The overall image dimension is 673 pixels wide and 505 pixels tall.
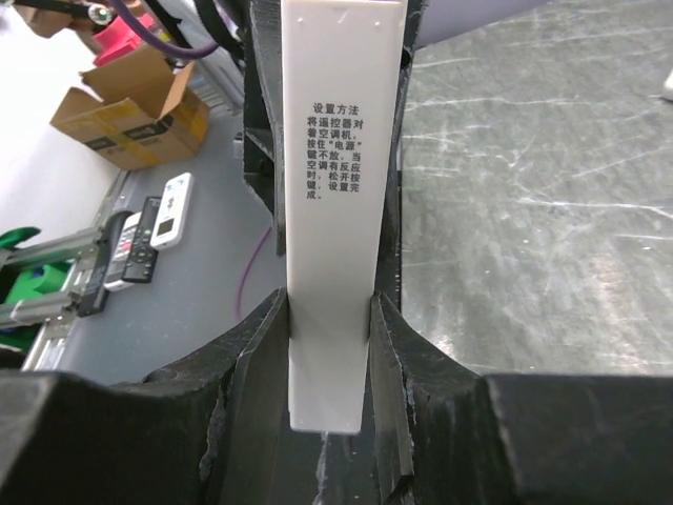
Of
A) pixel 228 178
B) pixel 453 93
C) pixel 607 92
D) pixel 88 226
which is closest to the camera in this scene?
pixel 607 92

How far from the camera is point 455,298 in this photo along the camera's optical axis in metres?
0.38

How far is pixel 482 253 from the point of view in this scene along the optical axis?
387mm

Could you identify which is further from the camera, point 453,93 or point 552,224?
point 453,93

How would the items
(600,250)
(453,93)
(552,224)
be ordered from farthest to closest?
1. (453,93)
2. (552,224)
3. (600,250)

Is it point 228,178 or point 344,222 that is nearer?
point 344,222

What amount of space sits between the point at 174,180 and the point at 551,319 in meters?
0.57

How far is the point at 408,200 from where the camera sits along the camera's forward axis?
458 mm

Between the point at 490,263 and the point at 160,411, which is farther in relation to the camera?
the point at 490,263

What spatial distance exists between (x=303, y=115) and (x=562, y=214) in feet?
1.10

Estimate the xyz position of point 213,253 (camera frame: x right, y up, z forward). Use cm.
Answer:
(-17.3, -0.4, 54.8)

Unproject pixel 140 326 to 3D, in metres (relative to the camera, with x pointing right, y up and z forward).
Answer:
(-0.266, -0.100, 0.537)

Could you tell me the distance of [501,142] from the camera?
445 mm

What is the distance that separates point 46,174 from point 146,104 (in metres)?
0.39

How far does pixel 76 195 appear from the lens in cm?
85.0

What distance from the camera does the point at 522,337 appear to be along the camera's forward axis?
33.2 cm

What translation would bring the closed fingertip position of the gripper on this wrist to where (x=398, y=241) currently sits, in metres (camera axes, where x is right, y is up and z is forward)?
(0.061, 0.028, 0.281)

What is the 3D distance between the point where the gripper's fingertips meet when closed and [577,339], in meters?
0.25

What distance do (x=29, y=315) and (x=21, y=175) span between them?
1.977ft

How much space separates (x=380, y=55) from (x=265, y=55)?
8.2 centimetres

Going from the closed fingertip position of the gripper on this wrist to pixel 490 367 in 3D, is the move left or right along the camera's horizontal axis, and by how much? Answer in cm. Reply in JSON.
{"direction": "right", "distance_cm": 12.3}

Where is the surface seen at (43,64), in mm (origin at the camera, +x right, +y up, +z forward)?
(-1025, 632, 1394)

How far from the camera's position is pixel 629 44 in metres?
0.44

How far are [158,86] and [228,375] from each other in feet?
2.69

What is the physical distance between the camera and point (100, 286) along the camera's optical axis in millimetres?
601

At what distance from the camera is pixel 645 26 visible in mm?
443

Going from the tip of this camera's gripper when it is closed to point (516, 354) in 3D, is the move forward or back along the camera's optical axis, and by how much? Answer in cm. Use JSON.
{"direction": "forward", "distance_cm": 17.8}
